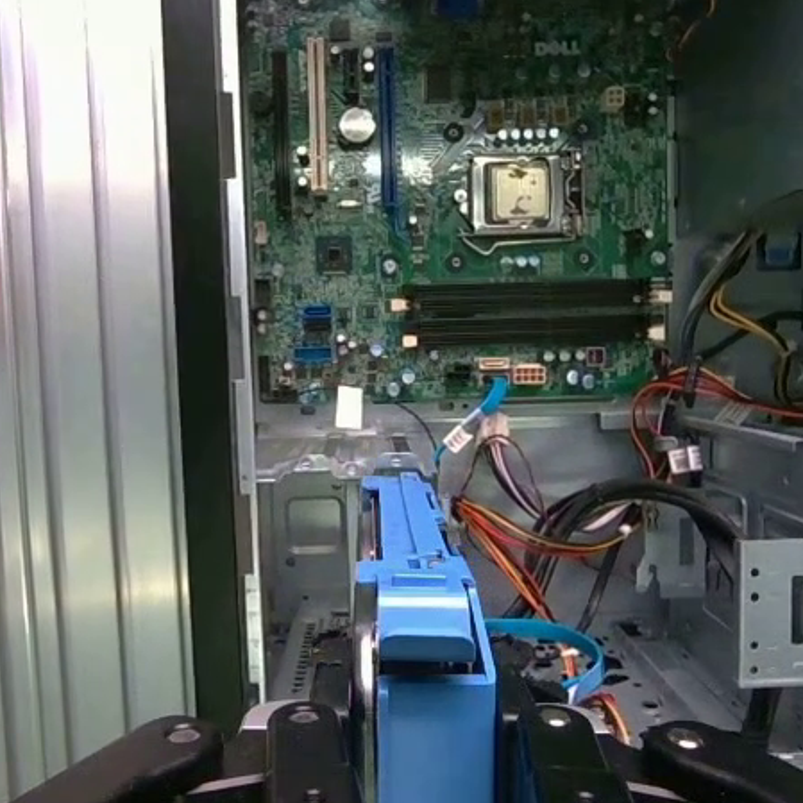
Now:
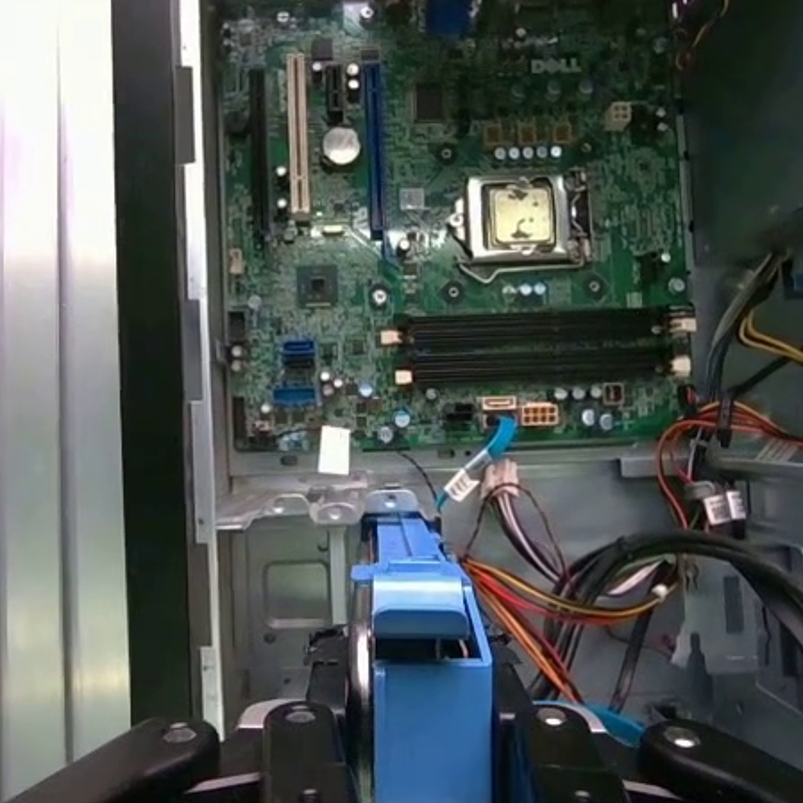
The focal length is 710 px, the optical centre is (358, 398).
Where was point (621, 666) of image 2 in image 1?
[591, 590]
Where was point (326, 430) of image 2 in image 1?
[342, 389]
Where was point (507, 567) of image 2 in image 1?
[495, 507]
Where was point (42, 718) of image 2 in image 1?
[97, 625]
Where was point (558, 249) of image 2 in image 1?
[553, 224]
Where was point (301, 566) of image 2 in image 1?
[317, 501]
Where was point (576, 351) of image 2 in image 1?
[565, 318]
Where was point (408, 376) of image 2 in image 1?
[414, 340]
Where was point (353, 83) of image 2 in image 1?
[368, 65]
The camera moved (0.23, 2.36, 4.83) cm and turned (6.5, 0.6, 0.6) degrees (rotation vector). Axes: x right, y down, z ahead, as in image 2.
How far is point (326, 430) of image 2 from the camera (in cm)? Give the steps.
Match in image 1: (342, 389)
Lens distortion: small
Without the rotation = (342, 389) rotated by (-6.5, -0.6, -0.6) degrees = (335, 470)
Parallax in y = 470 - 430 = 40 px
Pixels from centre = 470 - 398 = 72 px
Depth = (focal length * move down - pixels from centre * move ahead) / parallax = (710 * 2.36 - 72 * 4.83) / 40 = (1675.6 - 347.76) / 40 = 1327.84 / 40 = 33.2 cm
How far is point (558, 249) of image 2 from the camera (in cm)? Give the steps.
Match in image 1: (553, 224)
Lens distortion: small
Without the rotation = (553, 224) rotated by (-6.5, -0.6, -0.6) degrees = (540, 306)
Parallax in y = 306 - 249 = 57 px
Pixels from centre = 306 - 398 = -92 px
Depth = (focal length * move down - pixels from centre * move ahead) / parallax = (710 * 2.36 - (-92) * 4.83) / 57 = (1675.6 - (-444.36)) / 57 = 2119.96 / 57 = 37.2 cm
